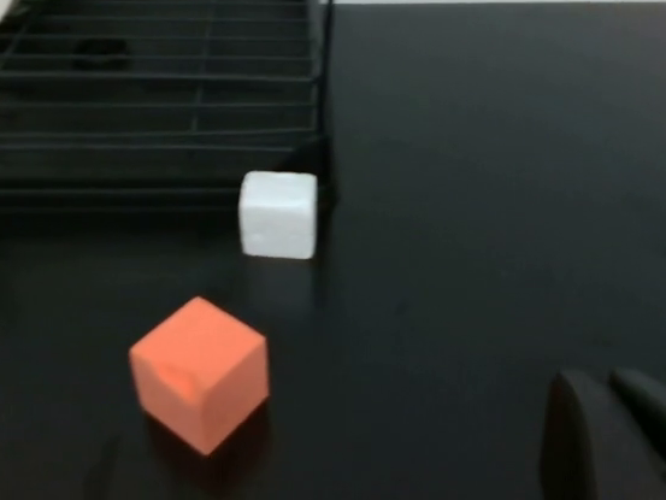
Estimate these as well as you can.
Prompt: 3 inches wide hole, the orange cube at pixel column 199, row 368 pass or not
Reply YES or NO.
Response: YES

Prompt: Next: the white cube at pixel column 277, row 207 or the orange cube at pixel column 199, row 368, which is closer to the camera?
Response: the orange cube

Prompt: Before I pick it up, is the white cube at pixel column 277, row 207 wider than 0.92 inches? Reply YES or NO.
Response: YES

